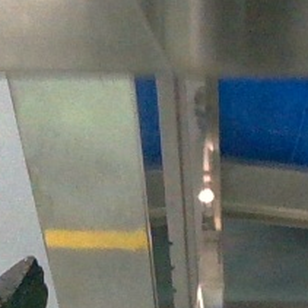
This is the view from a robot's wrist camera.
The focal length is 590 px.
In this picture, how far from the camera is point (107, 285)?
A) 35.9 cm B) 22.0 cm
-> B
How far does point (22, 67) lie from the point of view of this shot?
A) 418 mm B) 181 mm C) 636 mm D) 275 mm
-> B
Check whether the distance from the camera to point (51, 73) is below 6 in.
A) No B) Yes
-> A
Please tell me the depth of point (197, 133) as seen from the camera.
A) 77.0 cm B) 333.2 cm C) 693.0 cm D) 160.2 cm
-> A
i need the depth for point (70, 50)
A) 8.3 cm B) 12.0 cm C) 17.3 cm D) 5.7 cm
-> C
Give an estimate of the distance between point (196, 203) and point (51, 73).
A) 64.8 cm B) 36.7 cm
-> A
